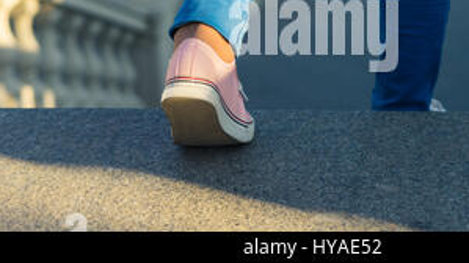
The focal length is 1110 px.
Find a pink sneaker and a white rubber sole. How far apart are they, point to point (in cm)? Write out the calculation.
Pink sneaker: at (204, 97), depth ≈ 113.9 cm
White rubber sole: at (201, 116), depth ≈ 116.0 cm
Gap across the image ≈ 2.1 cm
Depth gap = 116.0 - 113.9 = 2.1 cm
Total distance = √(gap across the image² + depth gap²) = √(2.1² + 2.1²) = 3.0 cm
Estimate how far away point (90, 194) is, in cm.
114.6
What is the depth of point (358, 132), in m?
1.226
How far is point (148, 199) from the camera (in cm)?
113.7
